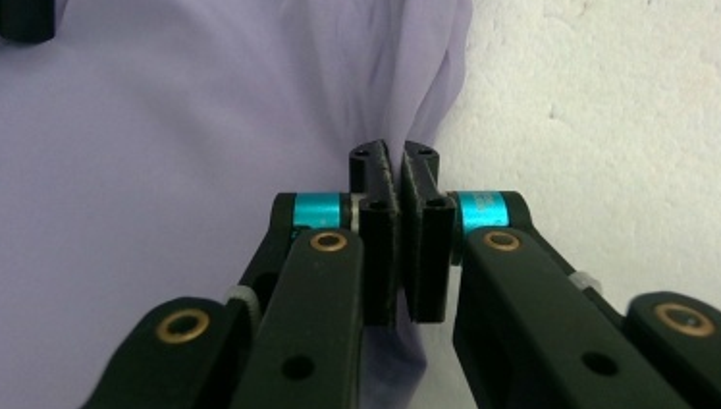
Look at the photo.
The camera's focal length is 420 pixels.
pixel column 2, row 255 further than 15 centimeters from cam No
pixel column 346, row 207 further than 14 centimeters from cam No
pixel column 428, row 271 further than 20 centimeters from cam No
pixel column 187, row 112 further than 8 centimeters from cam Yes
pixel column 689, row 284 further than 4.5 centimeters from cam Yes
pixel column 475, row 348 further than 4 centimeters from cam Yes
